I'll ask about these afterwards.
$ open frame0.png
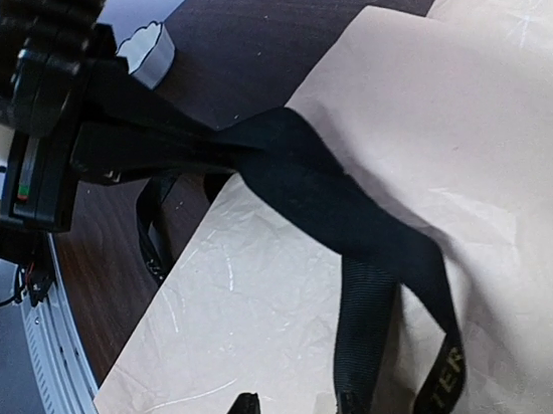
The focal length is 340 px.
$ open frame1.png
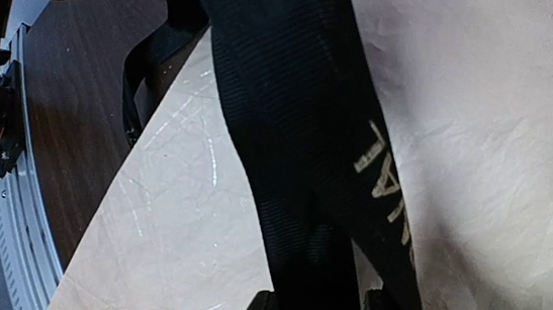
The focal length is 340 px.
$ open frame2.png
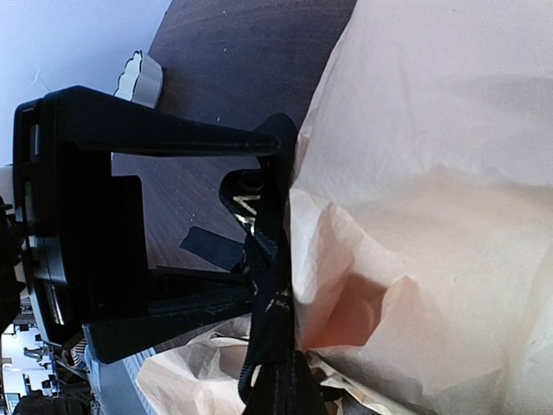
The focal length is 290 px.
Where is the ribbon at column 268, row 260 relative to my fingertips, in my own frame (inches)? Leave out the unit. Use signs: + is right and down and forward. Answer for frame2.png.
(-0.2, -1.1, +0.9)

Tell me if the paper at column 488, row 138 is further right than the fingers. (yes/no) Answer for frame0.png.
yes

